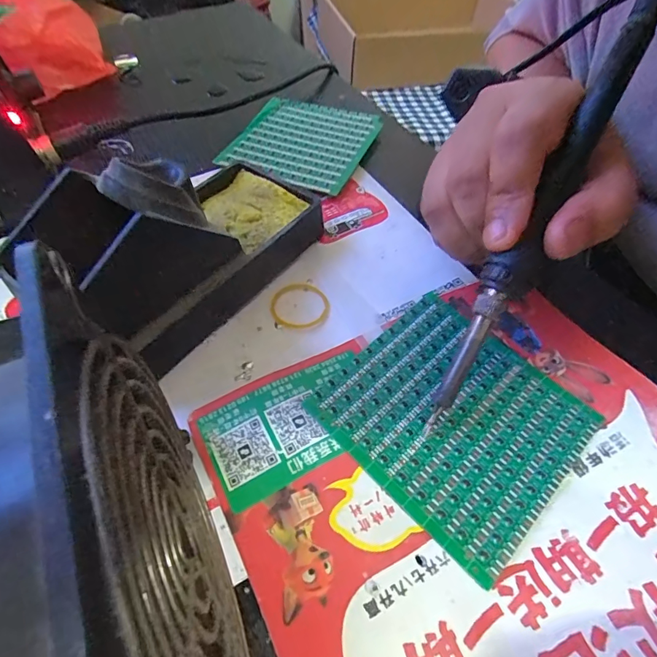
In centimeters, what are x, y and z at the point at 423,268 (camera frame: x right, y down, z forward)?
(5.7, -3.6, 25.0)

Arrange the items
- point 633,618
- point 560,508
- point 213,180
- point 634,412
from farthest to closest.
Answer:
1. point 213,180
2. point 634,412
3. point 560,508
4. point 633,618

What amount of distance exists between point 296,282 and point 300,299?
0.01 m

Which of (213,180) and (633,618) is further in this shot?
(213,180)

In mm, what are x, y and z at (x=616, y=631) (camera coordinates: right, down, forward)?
(99, 104, 144)

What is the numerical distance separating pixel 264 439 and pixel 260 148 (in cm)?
22.1

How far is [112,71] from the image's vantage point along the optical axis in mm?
376

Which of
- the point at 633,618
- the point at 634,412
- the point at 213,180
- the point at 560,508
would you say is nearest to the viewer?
the point at 633,618

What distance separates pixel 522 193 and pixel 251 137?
22.3 centimetres

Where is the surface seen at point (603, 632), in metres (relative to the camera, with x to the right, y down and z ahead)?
(0.095, 0.104, 0.144)

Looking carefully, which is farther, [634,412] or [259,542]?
[634,412]

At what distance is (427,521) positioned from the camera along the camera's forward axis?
16.4cm

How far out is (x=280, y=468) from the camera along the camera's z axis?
17.6 cm

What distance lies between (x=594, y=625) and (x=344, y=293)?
17.5 cm

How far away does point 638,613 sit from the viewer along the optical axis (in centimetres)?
14.6

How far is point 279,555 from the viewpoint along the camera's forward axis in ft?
0.52

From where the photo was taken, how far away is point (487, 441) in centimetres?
18.3

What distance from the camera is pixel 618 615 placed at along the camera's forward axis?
147mm

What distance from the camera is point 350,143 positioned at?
314 mm

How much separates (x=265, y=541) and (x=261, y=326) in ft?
0.34

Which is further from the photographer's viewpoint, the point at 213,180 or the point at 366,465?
the point at 213,180

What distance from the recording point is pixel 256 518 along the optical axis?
0.17 metres

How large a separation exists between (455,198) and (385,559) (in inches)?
5.84
